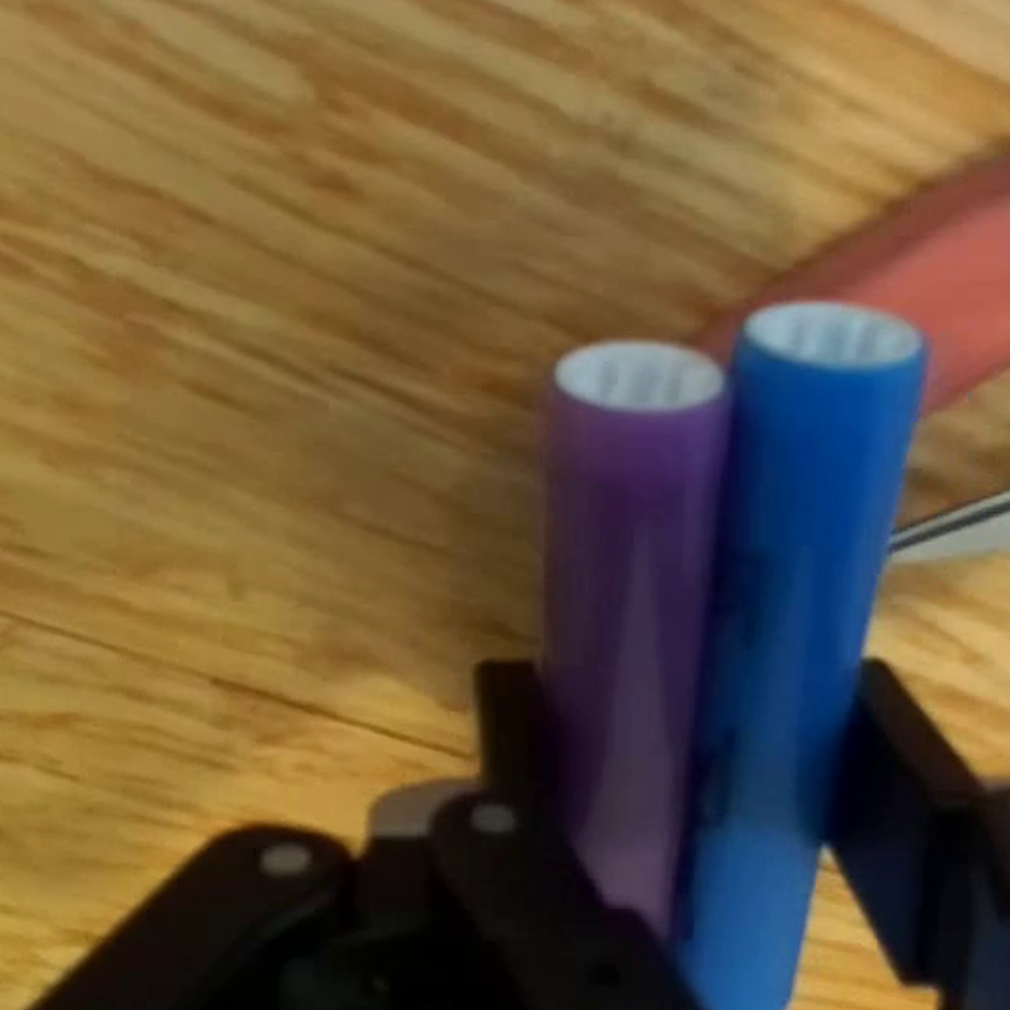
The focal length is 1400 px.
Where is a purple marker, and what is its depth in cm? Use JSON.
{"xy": [636, 411], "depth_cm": 12.8}
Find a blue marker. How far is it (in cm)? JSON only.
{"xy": [830, 358], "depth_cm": 12.9}
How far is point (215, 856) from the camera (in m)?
0.119
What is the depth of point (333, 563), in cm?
17.4
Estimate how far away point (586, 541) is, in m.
0.138
